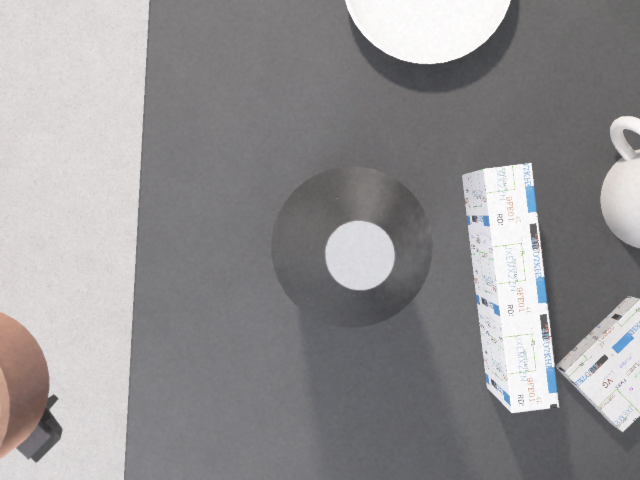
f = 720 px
- less depth (the box at pixel (510, 287) vs the bottle at pixel (351, 247)): bottle
- pixel (325, 195) compared to pixel (636, 173), nearer: pixel (325, 195)
- camera-nearest of pixel (509, 169) and pixel (362, 207): pixel (362, 207)
- pixel (125, 114) z distance from camera (inches): 61.2
- pixel (379, 303) observed depth (inches): 14.5
- line length the bottle at pixel (351, 247) to the box at pixel (510, 287) (inches): 10.5
- camera depth of pixel (436, 469) (inches): 24.9
- Euclidean pixel (636, 173)–pixel (509, 169) (inches): 4.2
